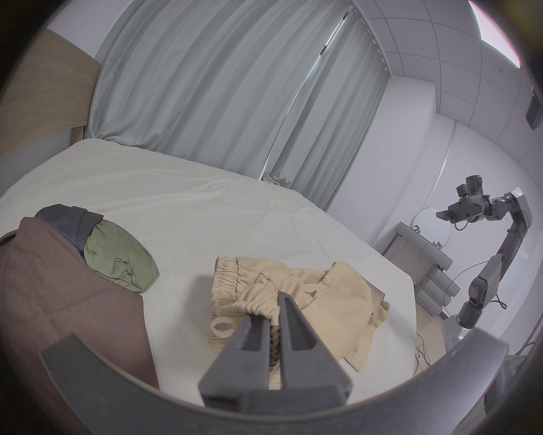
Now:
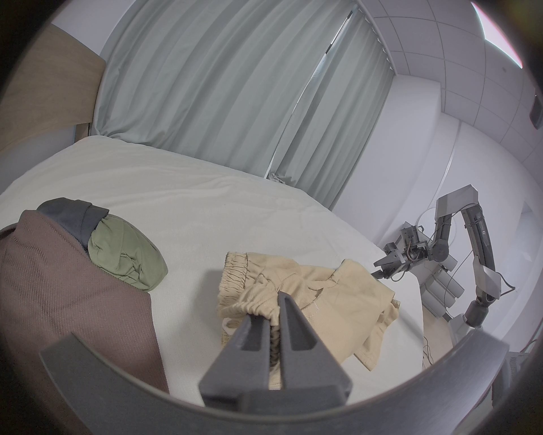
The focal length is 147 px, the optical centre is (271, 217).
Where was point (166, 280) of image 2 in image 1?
[157, 283]
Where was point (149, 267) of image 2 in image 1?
[141, 270]
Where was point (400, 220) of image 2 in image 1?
[395, 220]
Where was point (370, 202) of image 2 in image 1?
[365, 202]
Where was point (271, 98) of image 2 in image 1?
[265, 100]
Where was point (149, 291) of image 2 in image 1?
[142, 294]
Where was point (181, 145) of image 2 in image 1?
[175, 148]
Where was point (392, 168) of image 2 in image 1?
[387, 169]
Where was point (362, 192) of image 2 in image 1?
[356, 193]
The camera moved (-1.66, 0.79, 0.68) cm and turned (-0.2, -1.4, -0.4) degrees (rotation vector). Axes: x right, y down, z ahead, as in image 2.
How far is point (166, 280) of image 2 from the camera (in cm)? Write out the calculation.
Match in image 1: (157, 283)
Lens distortion: too large to triangulate
Depth ≈ 17.9 cm
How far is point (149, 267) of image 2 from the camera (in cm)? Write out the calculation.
Match in image 1: (141, 270)
Lens distortion: too large to triangulate
Depth ≈ 16.1 cm
